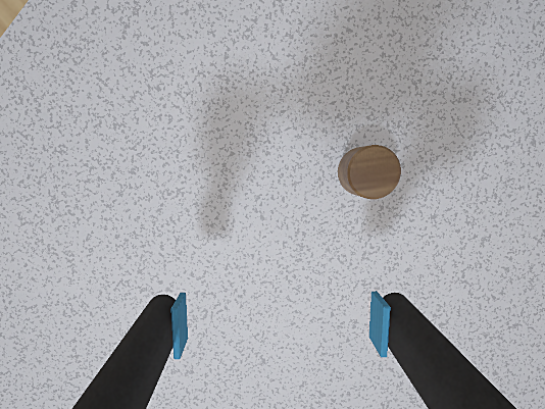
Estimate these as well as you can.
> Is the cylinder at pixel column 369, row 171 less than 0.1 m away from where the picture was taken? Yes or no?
no
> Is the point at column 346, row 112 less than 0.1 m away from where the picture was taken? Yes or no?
no
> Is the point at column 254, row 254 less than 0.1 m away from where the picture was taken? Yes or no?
no
